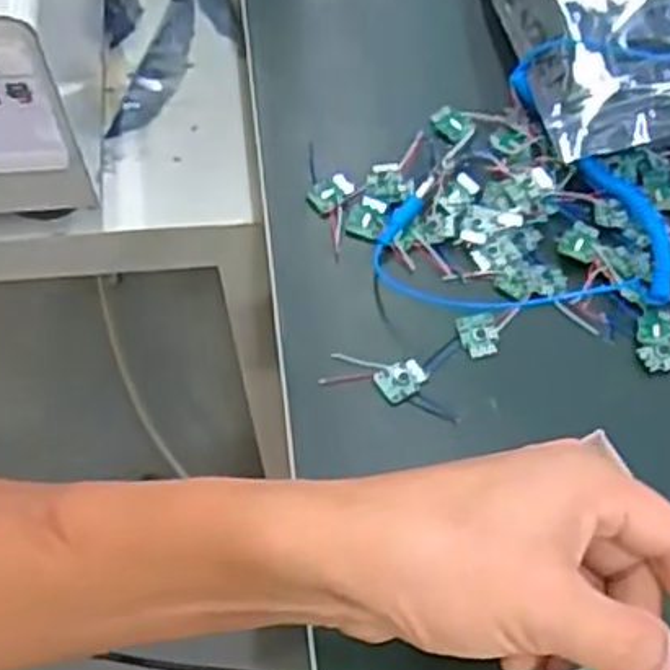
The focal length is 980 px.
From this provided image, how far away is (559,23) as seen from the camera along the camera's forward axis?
0.491m

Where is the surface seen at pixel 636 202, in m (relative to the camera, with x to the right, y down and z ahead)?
(0.146, -0.063, 0.471)

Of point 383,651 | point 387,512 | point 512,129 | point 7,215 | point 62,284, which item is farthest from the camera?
point 62,284

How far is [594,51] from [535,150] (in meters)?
0.052

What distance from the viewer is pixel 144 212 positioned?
0.589 m

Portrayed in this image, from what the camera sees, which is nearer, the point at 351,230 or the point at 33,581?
the point at 33,581

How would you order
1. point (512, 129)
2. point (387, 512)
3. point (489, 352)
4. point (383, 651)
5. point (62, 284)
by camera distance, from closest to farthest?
point (387, 512) → point (383, 651) → point (489, 352) → point (512, 129) → point (62, 284)

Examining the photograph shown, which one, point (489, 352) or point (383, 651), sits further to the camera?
point (489, 352)

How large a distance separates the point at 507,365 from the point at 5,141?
0.888ft

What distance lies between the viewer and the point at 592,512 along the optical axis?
0.971 ft

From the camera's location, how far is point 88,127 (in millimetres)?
604

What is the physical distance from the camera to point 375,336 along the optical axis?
0.442 metres

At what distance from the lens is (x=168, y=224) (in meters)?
0.587

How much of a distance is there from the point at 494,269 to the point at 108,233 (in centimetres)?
24.4

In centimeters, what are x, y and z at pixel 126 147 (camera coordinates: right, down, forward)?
(-12.3, -11.0, 61.2)

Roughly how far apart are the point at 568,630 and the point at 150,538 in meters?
0.130

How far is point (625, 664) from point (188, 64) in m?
0.488

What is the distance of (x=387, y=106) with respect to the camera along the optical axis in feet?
1.652

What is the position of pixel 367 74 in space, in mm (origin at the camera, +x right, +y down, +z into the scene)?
(18, -132, 515)

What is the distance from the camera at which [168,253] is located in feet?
1.991

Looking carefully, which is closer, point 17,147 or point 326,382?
point 326,382

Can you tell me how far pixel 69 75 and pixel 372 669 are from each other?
0.427m

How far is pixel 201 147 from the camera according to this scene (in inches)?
24.41
